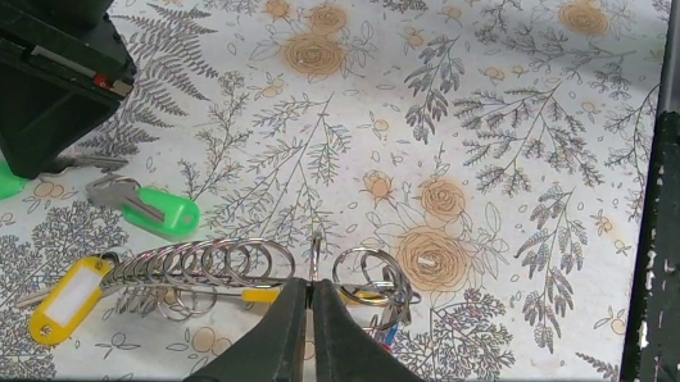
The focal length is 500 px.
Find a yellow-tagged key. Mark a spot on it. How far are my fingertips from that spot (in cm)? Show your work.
Where the fingertips would meet: at (307, 288), depth ≈ 14.9 cm
Yellow-tagged key: at (73, 299), depth ≈ 24.6 cm
Forward = object depth − fingertip depth = 24.6 − 14.9 = 9.7 cm
Right of the fingertips ≈ -11.8 cm
Down from the fingertips ≈ 1.8 cm
Distance = √(forward² + right² + down²) = √(9.7² + (-11.8)² + 1.8²) = 15.4 cm
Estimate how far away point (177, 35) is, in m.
0.351
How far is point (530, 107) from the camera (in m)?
0.336
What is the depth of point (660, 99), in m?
0.350
